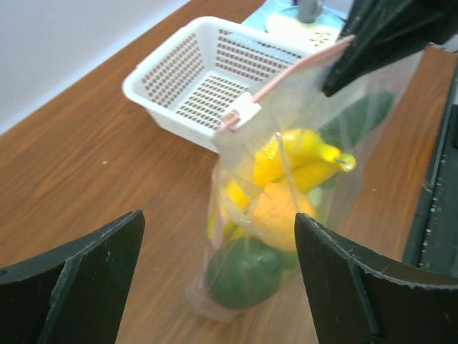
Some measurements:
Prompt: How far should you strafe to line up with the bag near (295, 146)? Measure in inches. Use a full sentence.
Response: I need to move sideways to line up with the bag near (295, 146), and the move is 2.0 in right.

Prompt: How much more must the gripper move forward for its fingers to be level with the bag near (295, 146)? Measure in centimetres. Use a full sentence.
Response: To be level with the bag near (295, 146), the gripper must still advance 6.5 cm.

